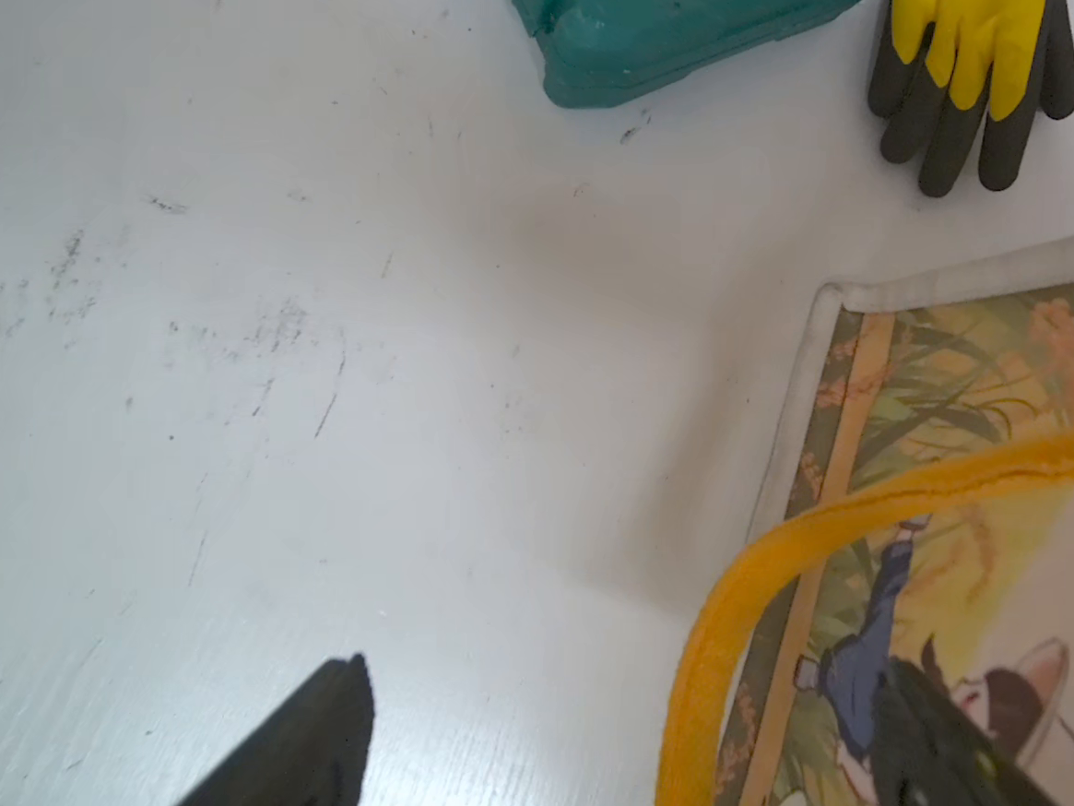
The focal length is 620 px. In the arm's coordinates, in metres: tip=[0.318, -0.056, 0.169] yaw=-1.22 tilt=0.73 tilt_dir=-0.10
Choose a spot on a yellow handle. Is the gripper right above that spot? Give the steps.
Yellow handle: pixel (706, 652)
Where the gripper would land: (474, 552)
Offset right in the picture ≈ 0.051 m
Offset up in the picture ≈ -0.017 m
Picture right, in the arm's axes = (cos(yaw), sin(yaw)) = (cos(-1.22), sin(-1.22)) = (0.344, -0.939)
Picture up, in the arm's axes = (-sin(yaw), cos(yaw)) = (0.939, 0.344)
Move = offset right · picture right + offset up · picture up = 0.051 · (0.344, -0.939) + (-0.017) · (0.939, 0.344) = (0.002, -0.054) m
Target = tip + move = (0.318, -0.056) + (0.002, -0.054) = (0.320, -0.110) m
Distance to move = √(0.002² + (-0.054)²) = 0.054 m
Lined up (within 0.02 m)? 0.054 ≥ 0.02, so no
